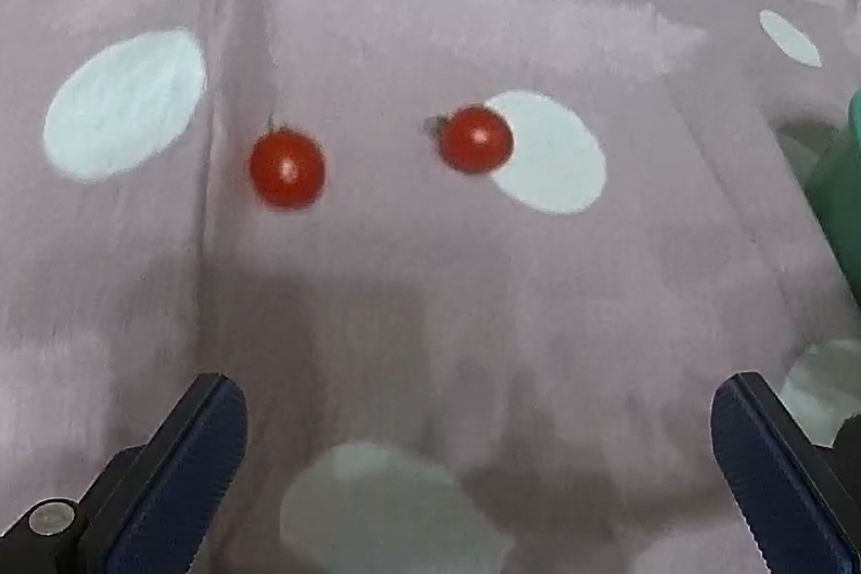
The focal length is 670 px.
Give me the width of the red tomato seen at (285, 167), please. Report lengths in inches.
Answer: 1.1
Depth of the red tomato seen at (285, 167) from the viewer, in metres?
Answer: 0.224
